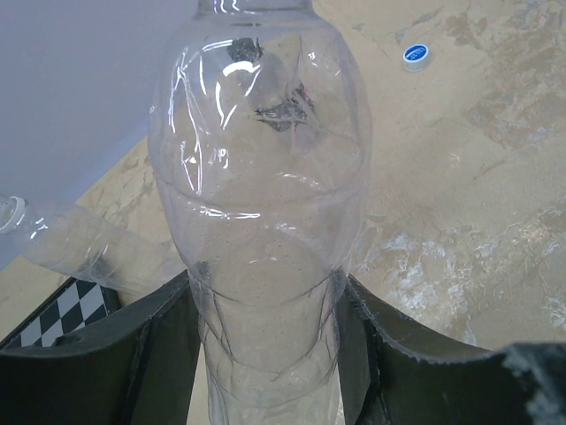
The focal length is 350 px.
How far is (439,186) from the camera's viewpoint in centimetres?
33.7

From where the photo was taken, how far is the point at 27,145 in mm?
557

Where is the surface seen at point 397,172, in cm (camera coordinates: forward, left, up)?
(36.5, -11.5, 4.6)

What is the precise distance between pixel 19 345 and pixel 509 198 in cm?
62.5

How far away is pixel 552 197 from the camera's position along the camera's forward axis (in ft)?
0.95

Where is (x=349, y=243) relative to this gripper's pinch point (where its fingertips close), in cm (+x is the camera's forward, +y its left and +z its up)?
(20.2, -7.0, -0.5)

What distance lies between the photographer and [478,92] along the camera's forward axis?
1.198 feet

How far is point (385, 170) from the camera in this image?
0.37m

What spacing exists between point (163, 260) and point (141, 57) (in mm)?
365

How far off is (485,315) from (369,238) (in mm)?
120

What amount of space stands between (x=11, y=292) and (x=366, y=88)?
0.65 m

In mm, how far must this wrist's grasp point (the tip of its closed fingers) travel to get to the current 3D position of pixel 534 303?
233

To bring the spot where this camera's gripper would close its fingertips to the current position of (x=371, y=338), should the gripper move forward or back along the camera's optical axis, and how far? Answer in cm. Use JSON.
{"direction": "back", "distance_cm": 6.7}

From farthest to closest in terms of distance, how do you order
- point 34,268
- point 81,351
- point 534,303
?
1. point 34,268
2. point 534,303
3. point 81,351

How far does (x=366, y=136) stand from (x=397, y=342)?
35.8 cm

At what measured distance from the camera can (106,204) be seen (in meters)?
0.57

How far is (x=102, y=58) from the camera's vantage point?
21.22 inches

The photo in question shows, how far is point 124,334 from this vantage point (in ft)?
0.25

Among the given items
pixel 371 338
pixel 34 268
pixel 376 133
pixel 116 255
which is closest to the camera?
pixel 371 338

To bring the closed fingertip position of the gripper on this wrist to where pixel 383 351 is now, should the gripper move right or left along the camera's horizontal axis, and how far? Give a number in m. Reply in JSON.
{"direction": "right", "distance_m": 0.028}

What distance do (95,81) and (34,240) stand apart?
367mm

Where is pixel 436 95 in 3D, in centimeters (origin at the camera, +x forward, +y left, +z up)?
(38.6, -16.7, 13.5)

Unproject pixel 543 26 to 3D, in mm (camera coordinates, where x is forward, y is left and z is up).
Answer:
(367, -274, 203)

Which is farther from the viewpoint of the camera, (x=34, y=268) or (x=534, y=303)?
(x=34, y=268)

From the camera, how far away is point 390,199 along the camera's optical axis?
0.35 m

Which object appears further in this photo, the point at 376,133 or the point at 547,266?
the point at 376,133

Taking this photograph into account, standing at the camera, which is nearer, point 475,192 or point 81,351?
point 81,351
